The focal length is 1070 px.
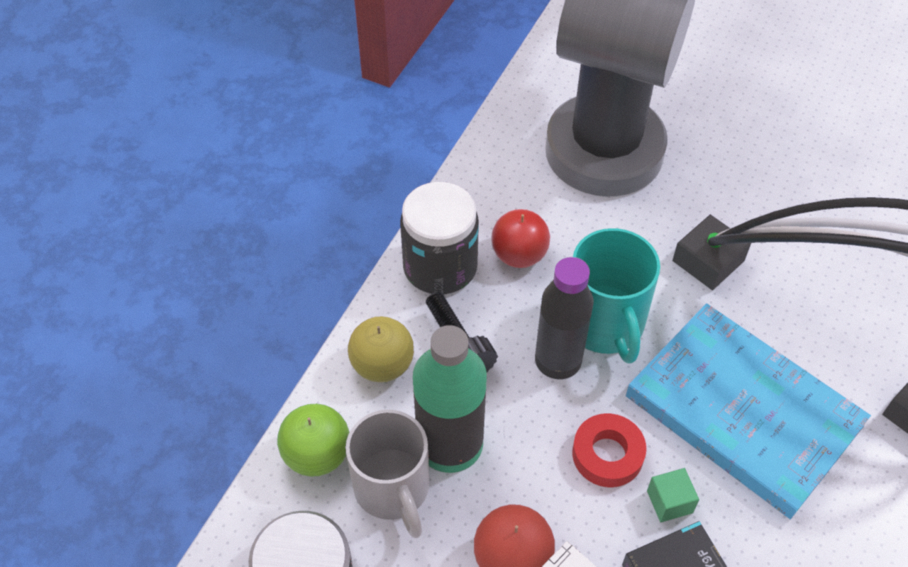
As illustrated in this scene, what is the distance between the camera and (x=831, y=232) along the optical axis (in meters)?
0.952

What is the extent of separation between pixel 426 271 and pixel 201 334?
0.904m

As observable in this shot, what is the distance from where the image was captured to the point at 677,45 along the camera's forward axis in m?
1.023

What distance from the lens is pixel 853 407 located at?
0.986 metres

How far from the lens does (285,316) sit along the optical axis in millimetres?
1869

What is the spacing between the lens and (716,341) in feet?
3.370

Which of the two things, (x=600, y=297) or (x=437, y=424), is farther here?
(x=600, y=297)

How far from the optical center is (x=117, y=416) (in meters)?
1.756

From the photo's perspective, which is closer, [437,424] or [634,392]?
[437,424]

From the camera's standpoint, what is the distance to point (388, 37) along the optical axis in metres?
2.081

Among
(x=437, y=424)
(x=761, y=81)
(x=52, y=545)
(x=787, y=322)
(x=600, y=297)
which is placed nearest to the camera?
(x=437, y=424)

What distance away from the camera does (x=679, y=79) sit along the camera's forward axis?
1.262 m

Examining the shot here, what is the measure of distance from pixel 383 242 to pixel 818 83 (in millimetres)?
913

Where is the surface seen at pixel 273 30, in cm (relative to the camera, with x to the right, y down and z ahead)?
(-38.8, -54.5, 229.0)

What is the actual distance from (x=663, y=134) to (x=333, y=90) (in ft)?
3.777

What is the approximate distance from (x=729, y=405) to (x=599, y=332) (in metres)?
0.137

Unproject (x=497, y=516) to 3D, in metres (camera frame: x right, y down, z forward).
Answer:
(0.036, 0.194, 0.887)
